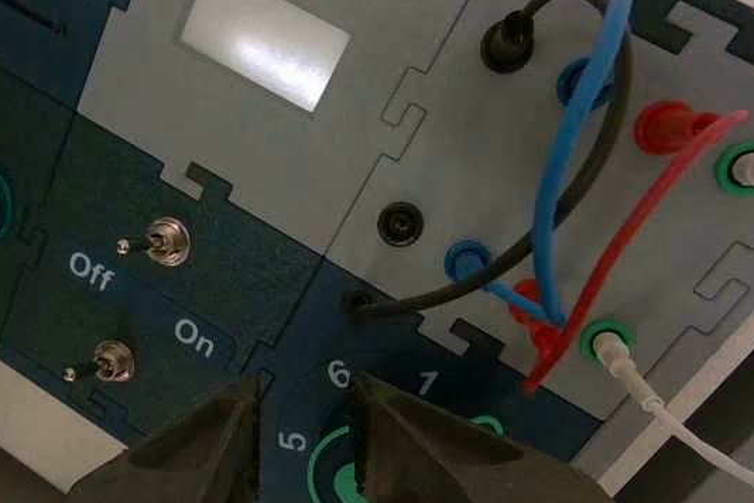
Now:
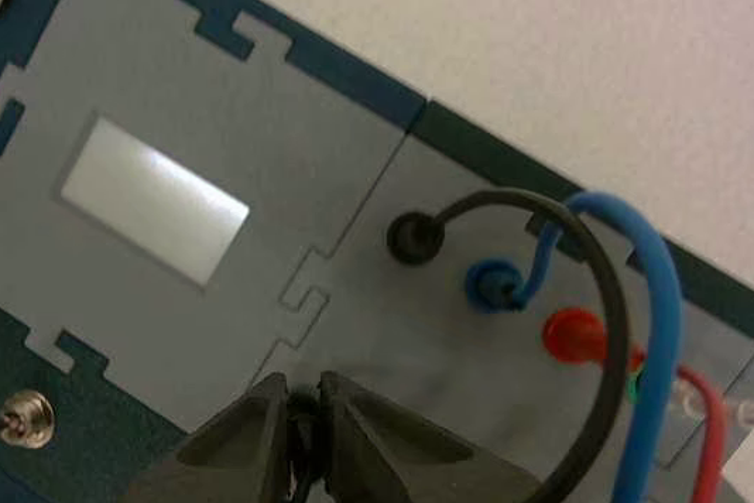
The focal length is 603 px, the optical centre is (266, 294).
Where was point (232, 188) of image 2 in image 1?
[332, 19]
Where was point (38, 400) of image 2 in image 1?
[175, 224]
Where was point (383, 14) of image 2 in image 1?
out of view
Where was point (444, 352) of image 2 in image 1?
[535, 154]
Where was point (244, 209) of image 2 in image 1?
[345, 37]
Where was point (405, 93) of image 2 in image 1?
out of view
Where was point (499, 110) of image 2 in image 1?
out of view
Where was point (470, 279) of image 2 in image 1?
[562, 79]
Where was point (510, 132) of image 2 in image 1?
out of view
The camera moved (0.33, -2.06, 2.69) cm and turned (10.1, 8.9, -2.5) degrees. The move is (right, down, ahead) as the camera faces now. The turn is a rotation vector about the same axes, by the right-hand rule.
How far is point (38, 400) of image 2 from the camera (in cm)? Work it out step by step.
Match in image 1: (175, 224)
Lens distortion: small
Corrected for the turn = (175, 224) rotated by (-10.1, -8.9, 2.5) degrees = (78, 324)
Shift in y = 324 - 400 = -76 px
Pixels from centre = 324 - 294 = 30 px
Depth = (focal length * move down - pixels from centre * move ahead) / shift = (603 * (-2.06) - 30 * 2.69) / (-76) = (-1242.18 - 80.7) / (-76) = -1322.88 / (-76) = 17.4 cm
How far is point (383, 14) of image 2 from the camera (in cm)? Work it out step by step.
Match in image 1: out of view, so can't triangulate
Depth by eye ≈ 23.2 cm
